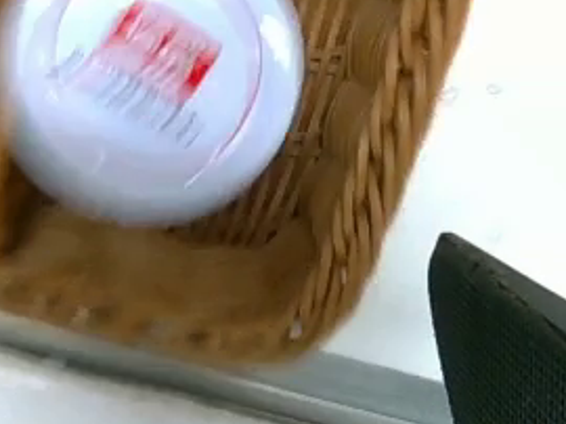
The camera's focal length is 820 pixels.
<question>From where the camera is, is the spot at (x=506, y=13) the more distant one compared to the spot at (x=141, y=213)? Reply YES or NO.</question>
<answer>YES</answer>
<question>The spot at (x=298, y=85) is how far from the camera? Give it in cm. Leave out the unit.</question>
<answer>17.3</answer>
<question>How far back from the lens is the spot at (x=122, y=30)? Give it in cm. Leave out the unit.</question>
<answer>16.6</answer>
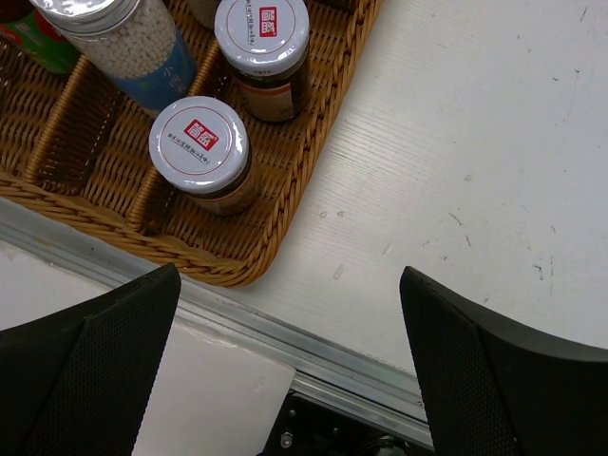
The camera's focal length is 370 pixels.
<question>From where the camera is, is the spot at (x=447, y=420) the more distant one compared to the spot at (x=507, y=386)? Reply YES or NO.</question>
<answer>YES</answer>
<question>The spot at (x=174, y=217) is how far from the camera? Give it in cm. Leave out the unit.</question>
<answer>32.2</answer>
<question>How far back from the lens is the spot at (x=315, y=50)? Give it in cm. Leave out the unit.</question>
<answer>33.6</answer>
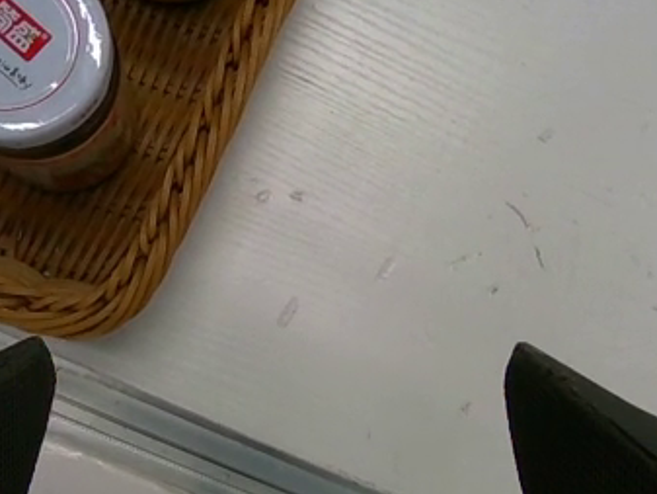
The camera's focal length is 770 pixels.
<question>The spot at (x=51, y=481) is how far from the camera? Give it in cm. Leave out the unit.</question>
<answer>31.9</answer>
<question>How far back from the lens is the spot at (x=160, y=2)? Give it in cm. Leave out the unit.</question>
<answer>33.3</answer>
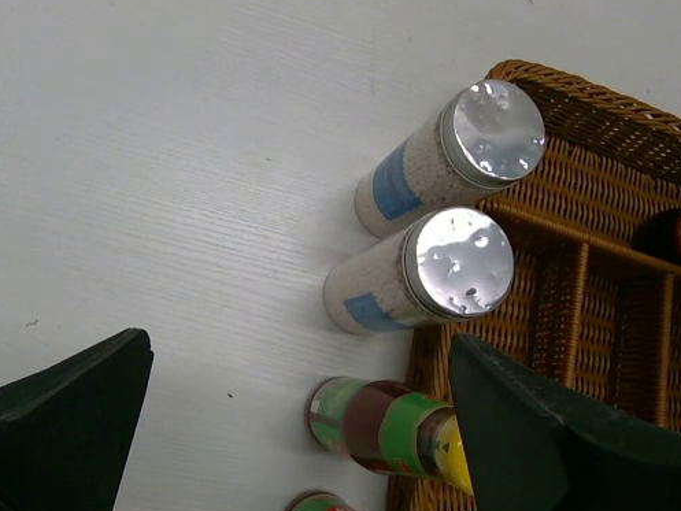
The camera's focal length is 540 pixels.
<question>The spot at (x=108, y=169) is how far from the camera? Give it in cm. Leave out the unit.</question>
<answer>36.7</answer>
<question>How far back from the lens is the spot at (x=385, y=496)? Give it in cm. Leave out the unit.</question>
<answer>38.5</answer>
